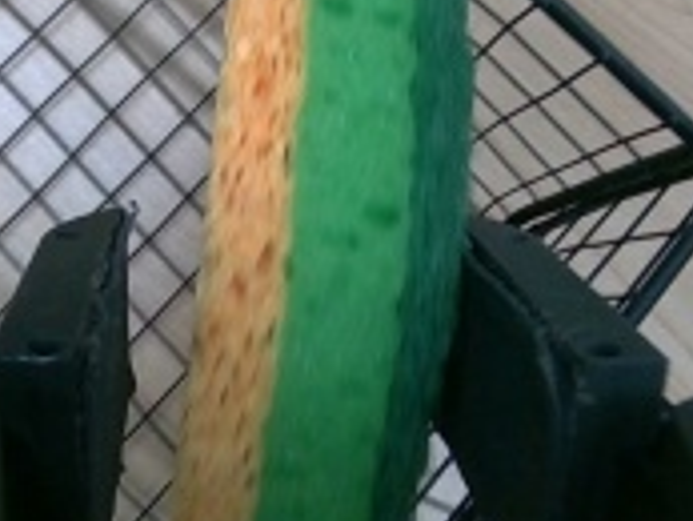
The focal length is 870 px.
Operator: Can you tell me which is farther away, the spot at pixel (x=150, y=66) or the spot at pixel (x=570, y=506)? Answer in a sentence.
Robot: Of the spot at pixel (x=150, y=66) and the spot at pixel (x=570, y=506), the one with the larger depth is the spot at pixel (x=150, y=66).
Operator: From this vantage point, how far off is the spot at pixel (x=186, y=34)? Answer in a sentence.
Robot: In camera coordinates, the spot at pixel (x=186, y=34) has a depth of 19.5 cm.
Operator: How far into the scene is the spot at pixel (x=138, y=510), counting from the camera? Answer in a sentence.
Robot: The spot at pixel (x=138, y=510) is at a depth of 17.8 cm.
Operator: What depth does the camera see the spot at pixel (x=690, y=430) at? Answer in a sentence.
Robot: From the viewpoint of this photo, the spot at pixel (x=690, y=430) is 7.2 cm away.
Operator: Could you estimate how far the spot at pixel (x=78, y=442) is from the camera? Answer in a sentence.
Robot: In camera coordinates, the spot at pixel (x=78, y=442) has a depth of 7.0 cm.
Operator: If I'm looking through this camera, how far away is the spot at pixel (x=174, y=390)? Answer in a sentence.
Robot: In this image, the depth of the spot at pixel (x=174, y=390) is roughly 18.4 cm.
